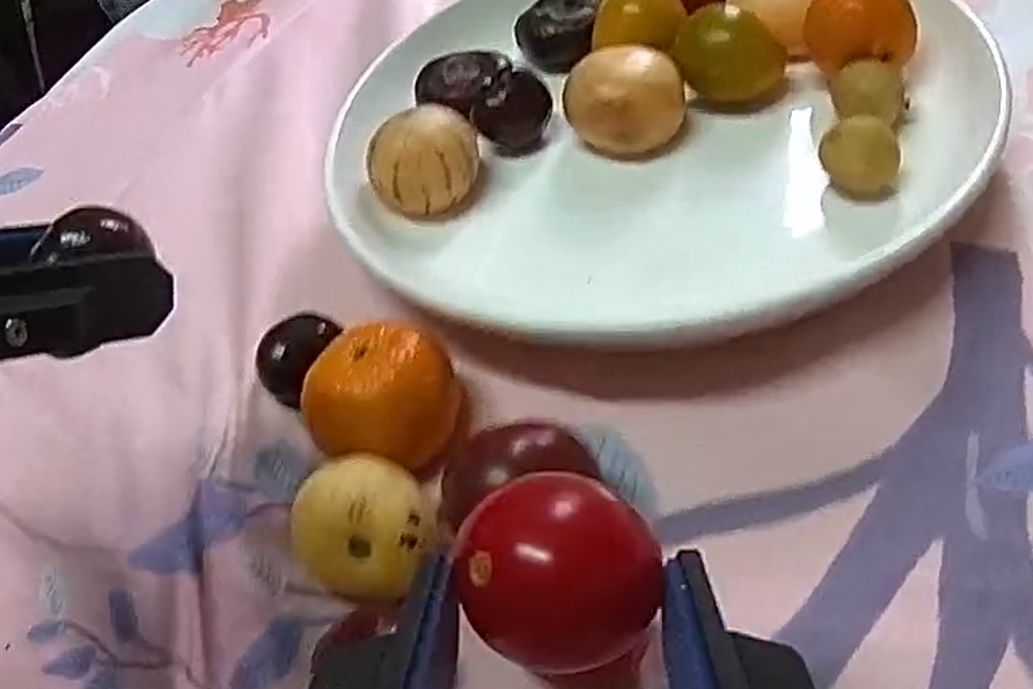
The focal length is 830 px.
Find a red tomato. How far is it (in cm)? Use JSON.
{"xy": [559, 570], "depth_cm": 11.2}
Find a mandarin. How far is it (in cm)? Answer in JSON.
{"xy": [383, 394], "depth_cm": 22.5}
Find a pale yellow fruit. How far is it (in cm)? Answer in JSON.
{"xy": [360, 529], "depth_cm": 20.0}
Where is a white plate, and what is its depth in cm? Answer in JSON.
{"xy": [645, 283], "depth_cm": 26.4}
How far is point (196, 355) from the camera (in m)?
0.302
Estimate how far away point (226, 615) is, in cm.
22.4
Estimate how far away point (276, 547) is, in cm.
23.6
